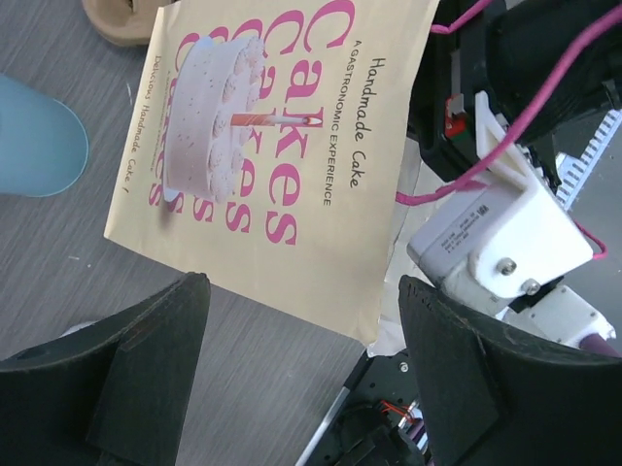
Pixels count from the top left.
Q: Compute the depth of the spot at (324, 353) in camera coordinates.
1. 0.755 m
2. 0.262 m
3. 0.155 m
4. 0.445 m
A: 4. 0.445 m
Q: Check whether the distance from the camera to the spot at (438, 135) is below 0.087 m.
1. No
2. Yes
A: 1. No
